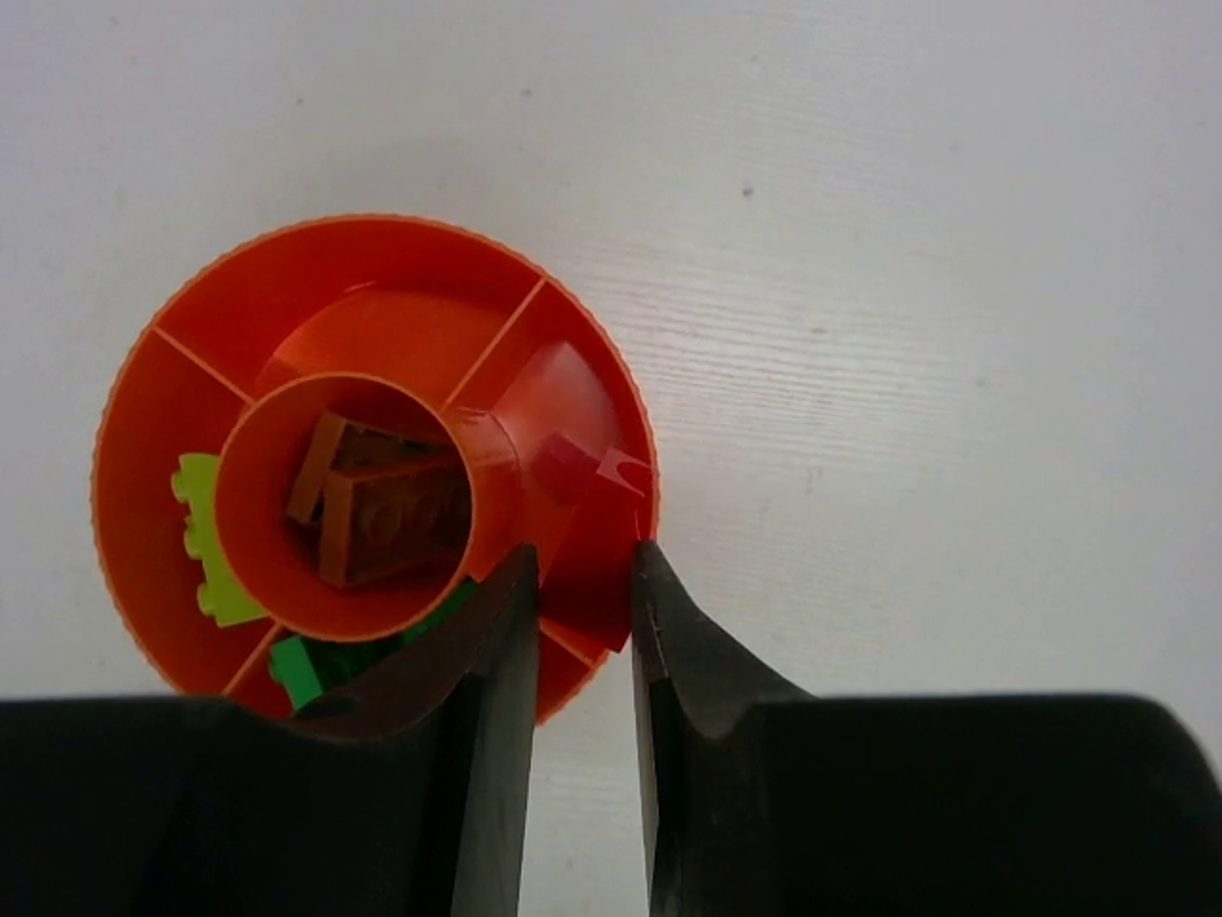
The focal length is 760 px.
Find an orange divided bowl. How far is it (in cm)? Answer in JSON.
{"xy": [401, 323], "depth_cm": 22.5}
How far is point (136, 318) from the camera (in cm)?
28.7
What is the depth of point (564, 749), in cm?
29.8
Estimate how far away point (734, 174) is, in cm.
29.1
